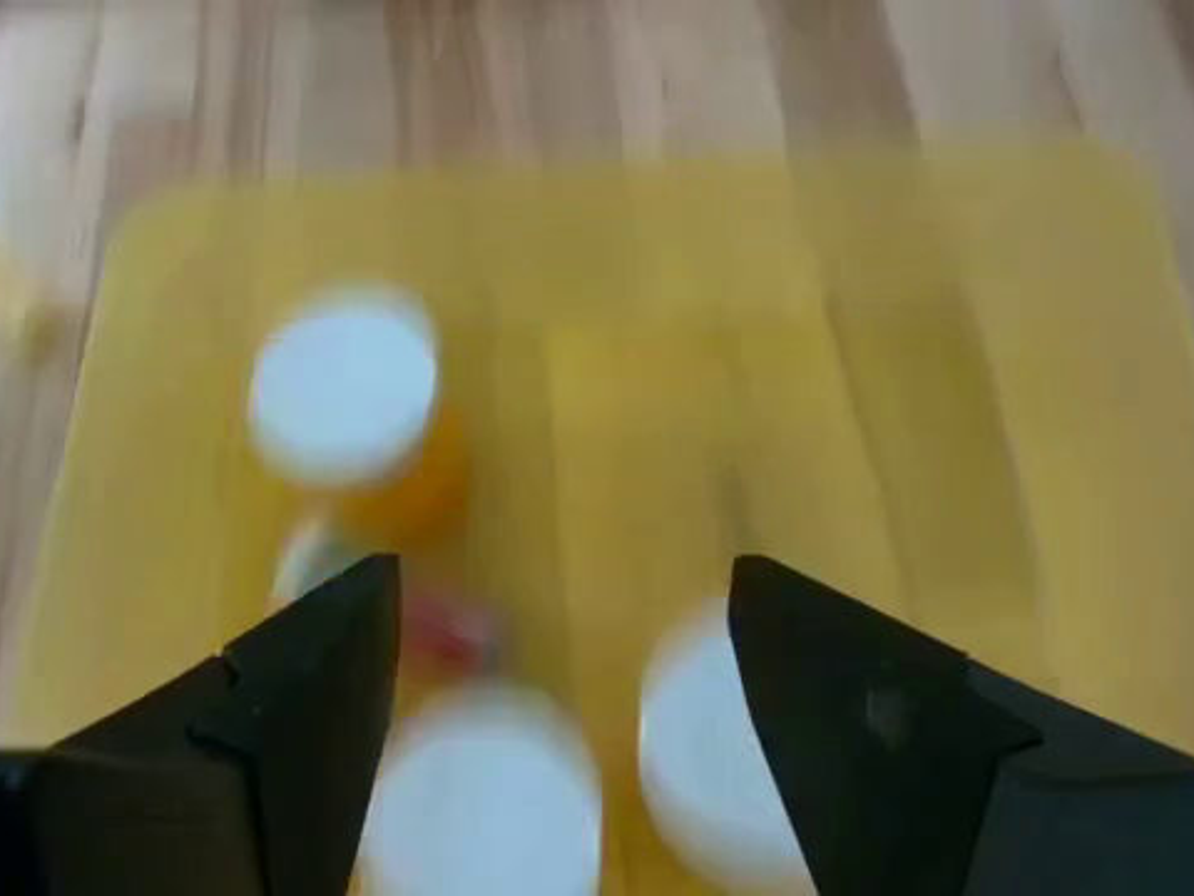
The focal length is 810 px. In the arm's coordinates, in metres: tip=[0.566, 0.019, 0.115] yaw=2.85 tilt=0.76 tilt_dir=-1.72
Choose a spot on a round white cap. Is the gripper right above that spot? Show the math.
Round white cap: pixel (715, 805)
Spot straight below the gripper: (608, 692)
Offset right in the image: about 0.019 m
Offset up in the image: about -0.027 m
Image right, in the arm's axes = (cos(yaw), sin(yaw)) = (cos(2.85), sin(2.85)) = (-0.958, 0.287)
Image up, in the arm's axes = (-sin(yaw), cos(yaw)) = (-0.287, -0.958)
Move = offset right * image right + offset up * image up = 0.019 * (-0.958, 0.287) + (-0.027) * (-0.287, -0.958) = (-0.010, 0.031) m
Goal = tip + move = (0.566, 0.019) + (-0.010, 0.031) = (0.556, 0.050) m
Length of the move = sqrt((-0.010)^2 + 0.031^2) = 0.033 m
Lined up (within 0.02 m)? 0.033 >= 0.02, so no
